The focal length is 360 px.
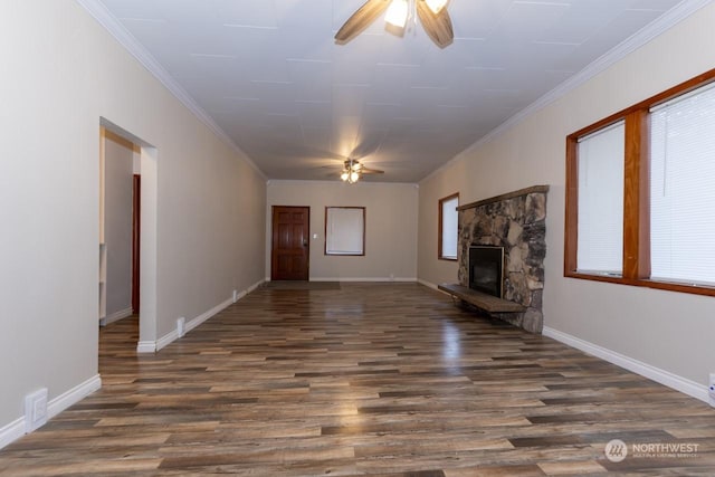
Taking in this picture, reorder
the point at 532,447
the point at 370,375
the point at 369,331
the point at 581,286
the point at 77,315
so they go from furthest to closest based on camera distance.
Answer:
the point at 369,331 > the point at 581,286 > the point at 370,375 > the point at 77,315 > the point at 532,447

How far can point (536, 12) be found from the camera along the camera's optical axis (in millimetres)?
2447

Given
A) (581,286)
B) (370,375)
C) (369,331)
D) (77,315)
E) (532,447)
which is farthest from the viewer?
(369,331)

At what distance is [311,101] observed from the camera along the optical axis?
395 centimetres

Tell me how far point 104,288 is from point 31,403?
110 inches

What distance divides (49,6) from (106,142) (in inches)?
107

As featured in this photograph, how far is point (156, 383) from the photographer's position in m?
2.56

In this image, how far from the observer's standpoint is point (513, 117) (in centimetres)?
448

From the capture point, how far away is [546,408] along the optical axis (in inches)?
87.2

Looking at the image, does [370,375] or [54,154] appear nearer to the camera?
[54,154]

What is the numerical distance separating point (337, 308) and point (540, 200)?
3191 mm

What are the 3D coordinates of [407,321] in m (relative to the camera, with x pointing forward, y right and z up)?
(4.71, 0.66, -1.09)

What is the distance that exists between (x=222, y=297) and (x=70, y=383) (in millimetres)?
3189

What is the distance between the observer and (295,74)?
3338 mm

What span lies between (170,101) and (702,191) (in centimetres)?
447

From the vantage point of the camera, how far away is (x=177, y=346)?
3.45 meters

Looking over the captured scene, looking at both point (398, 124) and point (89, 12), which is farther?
point (398, 124)

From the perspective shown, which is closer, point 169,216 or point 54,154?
point 54,154

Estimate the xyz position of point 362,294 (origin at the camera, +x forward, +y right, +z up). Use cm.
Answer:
(709, 10, -111)

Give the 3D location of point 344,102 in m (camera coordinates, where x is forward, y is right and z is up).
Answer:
(3.97, -0.14, 1.51)

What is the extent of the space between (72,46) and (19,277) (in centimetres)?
142

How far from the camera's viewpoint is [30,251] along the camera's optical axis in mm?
1850

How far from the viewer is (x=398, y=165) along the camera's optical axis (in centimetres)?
725
